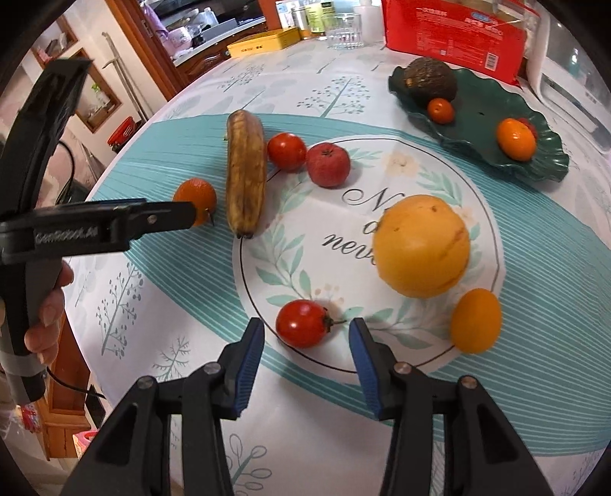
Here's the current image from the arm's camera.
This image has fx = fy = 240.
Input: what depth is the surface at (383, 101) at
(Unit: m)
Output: The camera is 0.214m from the surface at (383, 101).
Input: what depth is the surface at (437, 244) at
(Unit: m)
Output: The camera is 0.089m from the surface at (437, 244).
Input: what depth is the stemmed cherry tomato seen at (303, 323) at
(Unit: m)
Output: The camera is 0.117m from the stemmed cherry tomato seen at (303, 323).
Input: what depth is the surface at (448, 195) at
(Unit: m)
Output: The camera is 0.152m from the surface at (448, 195).
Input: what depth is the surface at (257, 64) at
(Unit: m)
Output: The camera is 0.356m from the surface at (257, 64).
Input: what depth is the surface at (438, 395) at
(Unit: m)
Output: The camera is 0.065m from the surface at (438, 395).
